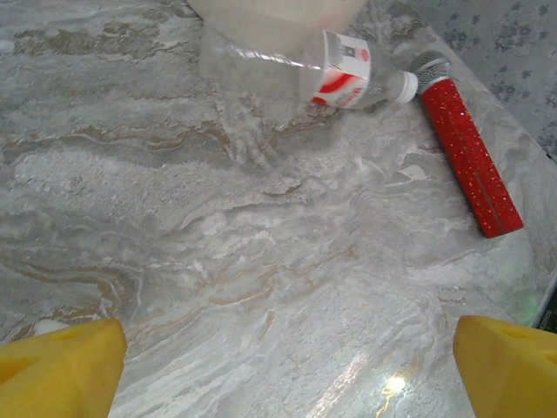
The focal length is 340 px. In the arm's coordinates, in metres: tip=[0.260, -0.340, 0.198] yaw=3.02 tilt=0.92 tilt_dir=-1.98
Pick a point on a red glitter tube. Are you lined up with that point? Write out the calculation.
Red glitter tube: at (484, 189)
Spot straight below the gripper: (203, 353)
Error right in the image ≈ 0.279 m
Error up in the image ≈ 0.164 m
Image right, in the arm's axes = (cos(yaw), sin(yaw)) = (cos(3.02), sin(3.02)) = (-0.993, 0.121)
Image up, in the arm's axes = (-sin(yaw), cos(yaw)) = (-0.121, -0.993)
Move = error right · image right + error up · image up = 0.279 · (-0.993, 0.121) + 0.164 · (-0.121, -0.993) = (-0.297, -0.129) m
Target = tip + move = (0.260, -0.340) + (-0.297, -0.129) = (-0.037, -0.469) m
Length of the move = √((-0.297)² + (-0.129)²) = 0.324 m
Lined up (within 0.02 m)? 0.324 ≥ 0.02, so no
